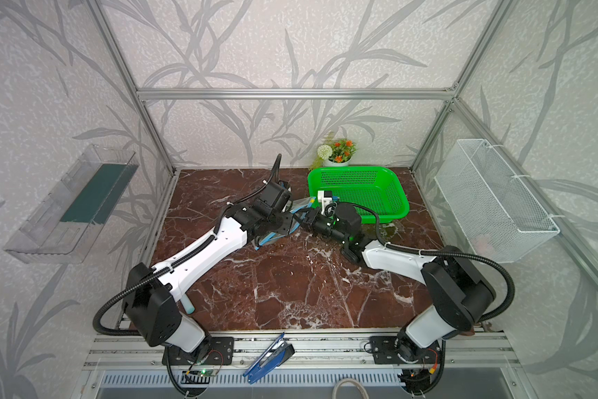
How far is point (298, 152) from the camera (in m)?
1.21
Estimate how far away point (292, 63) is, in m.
0.90
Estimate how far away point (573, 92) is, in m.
0.60
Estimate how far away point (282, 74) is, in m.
0.93
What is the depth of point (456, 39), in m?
0.84
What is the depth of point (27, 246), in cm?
57.0
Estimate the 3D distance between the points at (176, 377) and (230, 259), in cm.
36.7
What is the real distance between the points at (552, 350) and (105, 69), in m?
1.49
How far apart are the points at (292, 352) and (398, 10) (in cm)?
106.3
